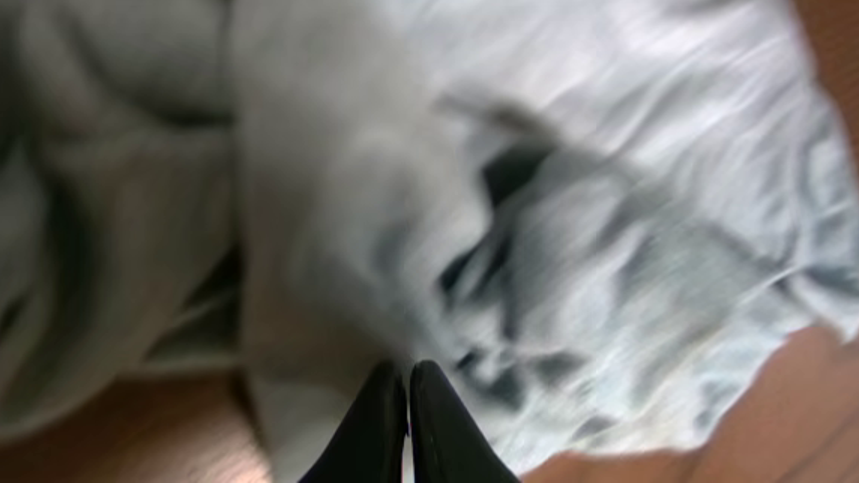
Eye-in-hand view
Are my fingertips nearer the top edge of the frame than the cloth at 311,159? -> No.
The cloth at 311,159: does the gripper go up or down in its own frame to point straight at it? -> Move the gripper up.
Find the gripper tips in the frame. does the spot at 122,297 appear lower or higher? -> In the frame, the spot at 122,297 appears higher than the gripper tips.
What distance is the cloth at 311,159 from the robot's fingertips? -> 53 mm from the fingertips.
